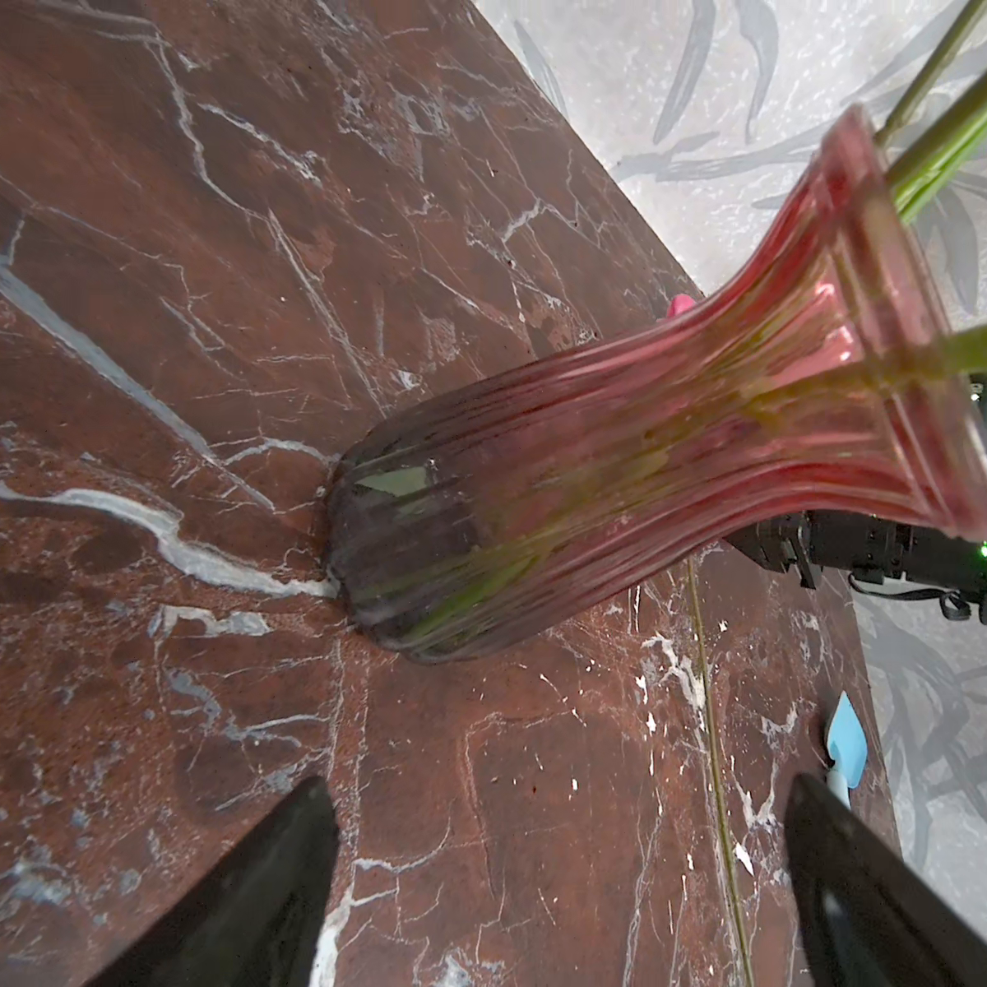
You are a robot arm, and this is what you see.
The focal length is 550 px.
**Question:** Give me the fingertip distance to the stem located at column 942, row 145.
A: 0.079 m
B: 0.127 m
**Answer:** B

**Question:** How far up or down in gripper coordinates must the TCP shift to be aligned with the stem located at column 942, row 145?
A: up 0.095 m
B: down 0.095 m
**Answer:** A

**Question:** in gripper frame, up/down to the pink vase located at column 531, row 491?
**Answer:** Up 0.012 m

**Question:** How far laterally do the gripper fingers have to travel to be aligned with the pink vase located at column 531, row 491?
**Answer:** Left 0.006 m

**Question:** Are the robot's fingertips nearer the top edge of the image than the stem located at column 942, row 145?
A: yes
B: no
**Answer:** B

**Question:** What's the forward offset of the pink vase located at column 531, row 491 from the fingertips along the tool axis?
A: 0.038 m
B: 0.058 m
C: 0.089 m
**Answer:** C

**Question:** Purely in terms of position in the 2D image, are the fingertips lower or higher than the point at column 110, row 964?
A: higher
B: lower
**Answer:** A

